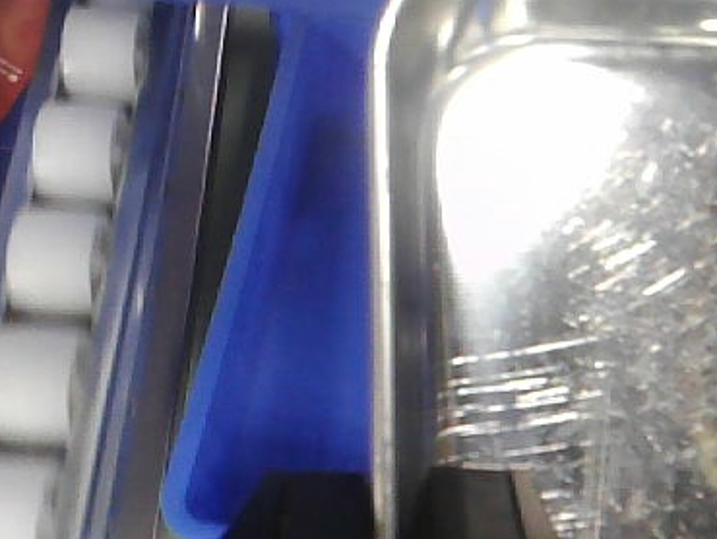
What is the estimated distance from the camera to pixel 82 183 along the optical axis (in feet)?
0.923

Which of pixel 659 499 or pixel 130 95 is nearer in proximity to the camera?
pixel 659 499

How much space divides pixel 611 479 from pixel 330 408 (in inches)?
16.33

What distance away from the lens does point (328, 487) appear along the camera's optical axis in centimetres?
11.0

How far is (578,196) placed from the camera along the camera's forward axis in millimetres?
167

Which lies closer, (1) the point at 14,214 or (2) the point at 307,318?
(1) the point at 14,214

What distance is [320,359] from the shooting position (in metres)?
0.582

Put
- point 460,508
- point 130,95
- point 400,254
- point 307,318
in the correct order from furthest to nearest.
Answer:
1. point 307,318
2. point 130,95
3. point 400,254
4. point 460,508

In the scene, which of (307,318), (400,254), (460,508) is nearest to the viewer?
(460,508)

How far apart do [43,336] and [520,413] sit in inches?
6.66

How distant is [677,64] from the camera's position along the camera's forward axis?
0.174 m

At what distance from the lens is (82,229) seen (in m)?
0.284

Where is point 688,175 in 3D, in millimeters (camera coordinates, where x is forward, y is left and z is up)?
(170, -59, 17)

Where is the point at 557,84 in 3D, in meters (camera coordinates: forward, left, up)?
(0.171, -0.036, 0.033)

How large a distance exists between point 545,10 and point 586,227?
0.039m

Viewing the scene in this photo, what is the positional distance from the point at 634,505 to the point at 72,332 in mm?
182

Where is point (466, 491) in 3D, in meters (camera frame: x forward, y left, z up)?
(0.107, -0.012, -0.025)

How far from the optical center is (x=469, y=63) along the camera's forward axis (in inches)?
6.72

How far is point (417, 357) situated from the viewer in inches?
5.83

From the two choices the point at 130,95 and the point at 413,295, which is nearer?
the point at 413,295

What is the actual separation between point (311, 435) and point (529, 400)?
0.390 m

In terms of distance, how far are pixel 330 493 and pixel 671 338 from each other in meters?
0.081

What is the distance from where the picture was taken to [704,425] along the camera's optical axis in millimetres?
162
